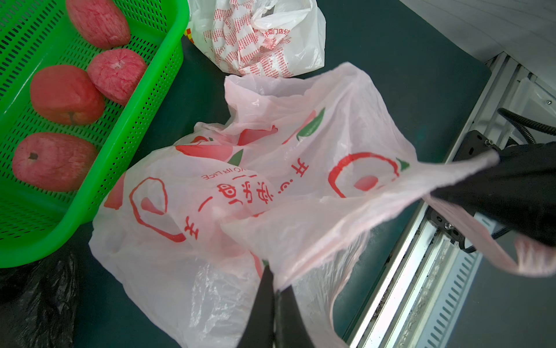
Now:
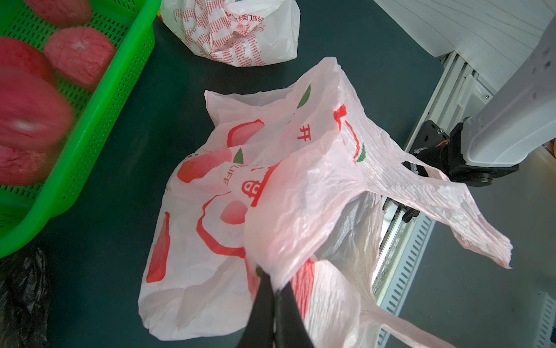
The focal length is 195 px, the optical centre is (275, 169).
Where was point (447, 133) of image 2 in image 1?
[499, 146]
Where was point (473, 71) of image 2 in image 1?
[530, 74]
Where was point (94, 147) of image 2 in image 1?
[125, 157]
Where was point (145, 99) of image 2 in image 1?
[172, 112]
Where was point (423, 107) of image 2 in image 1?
[467, 114]
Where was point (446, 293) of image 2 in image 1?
[504, 337]
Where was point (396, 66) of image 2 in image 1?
[432, 72]
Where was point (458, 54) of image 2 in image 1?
[509, 55]
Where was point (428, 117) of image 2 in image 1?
[473, 127]
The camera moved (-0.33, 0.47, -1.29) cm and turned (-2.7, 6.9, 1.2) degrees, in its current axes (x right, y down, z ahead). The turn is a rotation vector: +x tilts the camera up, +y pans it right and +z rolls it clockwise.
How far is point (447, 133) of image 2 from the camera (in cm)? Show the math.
Match in image 1: (499, 146)
Lens distortion: small
Corrected for the turn = (499, 146) rotated by (2.7, -6.9, -1.2) degrees = (452, 136)
Shift in x = 452 - 447 = 5 px, too small to triangulate
Depth: about 44.6 cm
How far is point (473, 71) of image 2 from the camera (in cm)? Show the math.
Match in image 1: (530, 74)
Lens distortion: small, but non-square pixels can throw off triangulation
Depth: about 49.8 cm
